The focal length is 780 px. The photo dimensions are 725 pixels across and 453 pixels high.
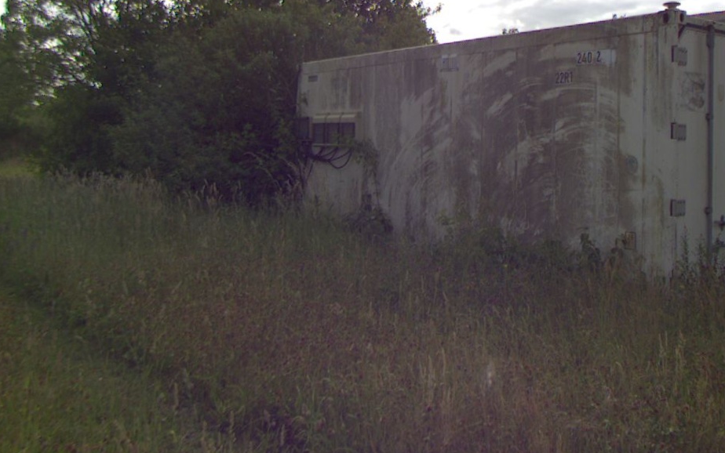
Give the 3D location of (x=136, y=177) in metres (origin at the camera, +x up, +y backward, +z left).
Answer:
(0.68, -11.12, 3.17)

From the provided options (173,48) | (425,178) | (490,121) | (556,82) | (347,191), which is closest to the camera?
(556,82)

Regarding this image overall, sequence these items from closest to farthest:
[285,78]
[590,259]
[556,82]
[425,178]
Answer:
[590,259], [556,82], [425,178], [285,78]

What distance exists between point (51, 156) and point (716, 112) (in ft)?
39.0

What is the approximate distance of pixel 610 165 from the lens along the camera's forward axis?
701cm

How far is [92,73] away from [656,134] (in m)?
9.70

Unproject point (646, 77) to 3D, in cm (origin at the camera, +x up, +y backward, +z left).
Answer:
(125, -667, -251)

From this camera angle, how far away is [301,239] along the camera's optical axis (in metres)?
8.12

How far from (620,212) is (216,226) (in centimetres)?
415

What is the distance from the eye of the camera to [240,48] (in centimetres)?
1273

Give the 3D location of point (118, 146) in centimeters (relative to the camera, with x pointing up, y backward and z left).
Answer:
(106, -1064, 329)

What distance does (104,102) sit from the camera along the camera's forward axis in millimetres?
12784

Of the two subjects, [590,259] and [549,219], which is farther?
[549,219]

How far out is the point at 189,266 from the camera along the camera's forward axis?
7115mm

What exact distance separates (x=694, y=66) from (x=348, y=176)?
15.9ft

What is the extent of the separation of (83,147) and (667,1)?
10.6m

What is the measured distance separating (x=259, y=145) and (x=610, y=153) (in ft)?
20.1

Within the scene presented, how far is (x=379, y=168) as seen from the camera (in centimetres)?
974

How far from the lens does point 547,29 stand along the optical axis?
7.45 meters

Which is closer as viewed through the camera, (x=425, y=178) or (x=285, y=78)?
(x=425, y=178)

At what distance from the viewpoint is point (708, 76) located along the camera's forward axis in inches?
266

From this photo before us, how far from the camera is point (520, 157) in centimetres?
790
